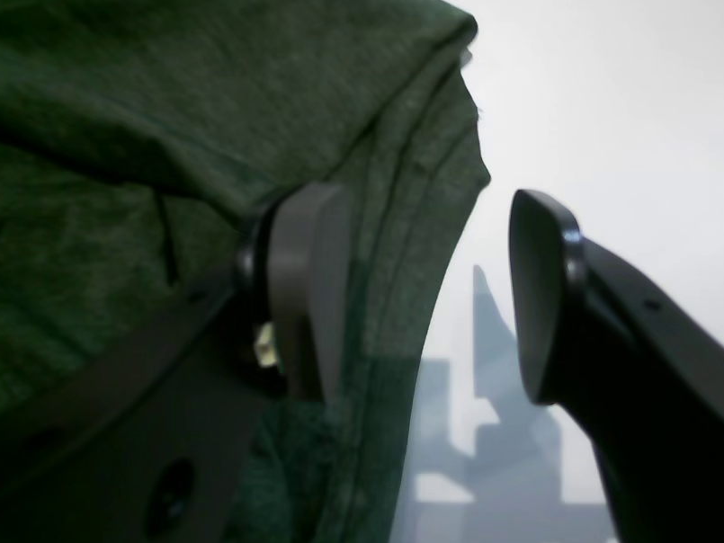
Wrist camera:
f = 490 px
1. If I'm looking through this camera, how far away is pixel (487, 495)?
about 7.1 inches
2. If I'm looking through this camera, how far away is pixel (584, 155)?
about 6.7 inches
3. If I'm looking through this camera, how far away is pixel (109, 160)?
about 6.4 inches
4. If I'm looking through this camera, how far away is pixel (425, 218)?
about 6.8 inches
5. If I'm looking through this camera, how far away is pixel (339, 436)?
about 6.0 inches
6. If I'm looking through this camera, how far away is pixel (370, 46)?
about 6.7 inches
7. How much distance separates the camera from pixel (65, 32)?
about 6.9 inches
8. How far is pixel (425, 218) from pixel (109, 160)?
about 4.0 inches
